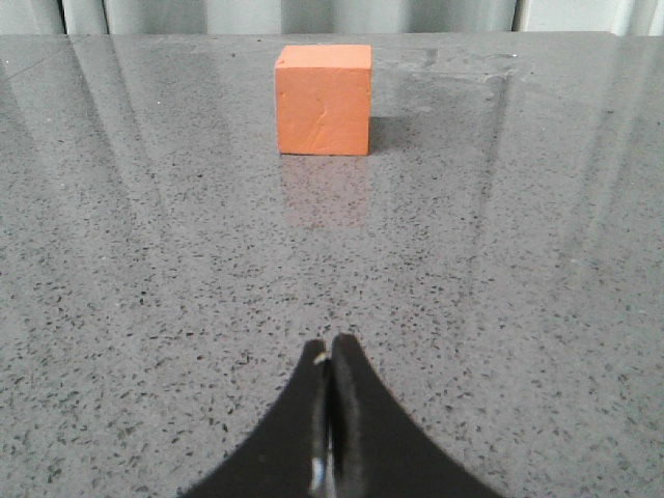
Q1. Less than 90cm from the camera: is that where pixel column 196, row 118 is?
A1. Yes.

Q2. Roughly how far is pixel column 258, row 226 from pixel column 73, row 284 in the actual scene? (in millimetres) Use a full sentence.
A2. Pixel column 73, row 284 lies at a distance from pixel column 258, row 226 of about 92mm.

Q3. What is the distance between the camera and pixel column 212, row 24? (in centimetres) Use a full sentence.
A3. The distance from the camera to pixel column 212, row 24 is 67.1cm.

